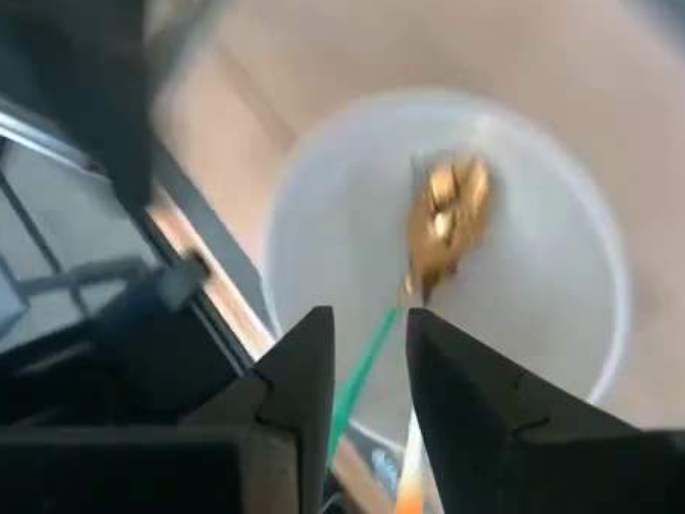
Is the green handle at <365, 361> within a radius of 0.43 m around the gripper fingertips? (yes/no) yes
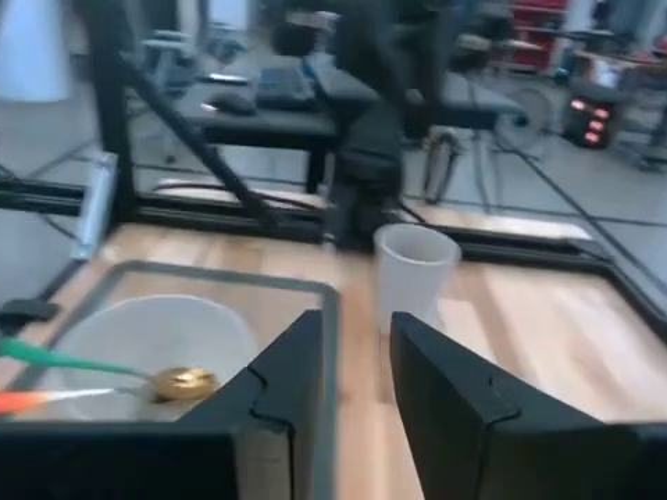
Is the green handle within a radius of 0.13 m around the gripper fingertips? (yes/no) no
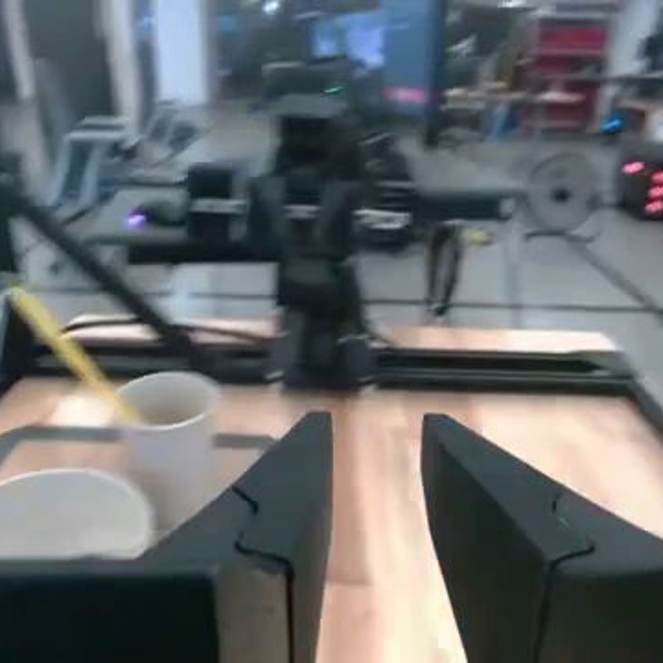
Is the yellow stick within a radius of 0.4 m around the gripper fingertips? (yes/no) yes
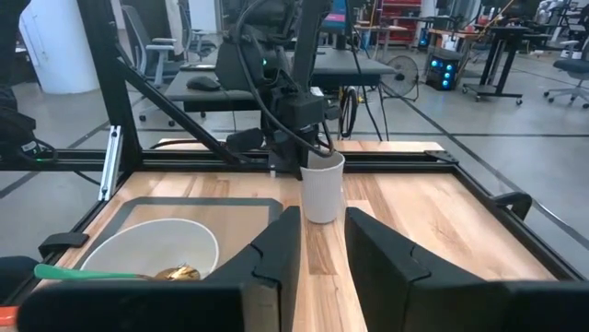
Is the bowl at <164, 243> within a radius of 0.2 m around the gripper fingertips? (yes/no) no
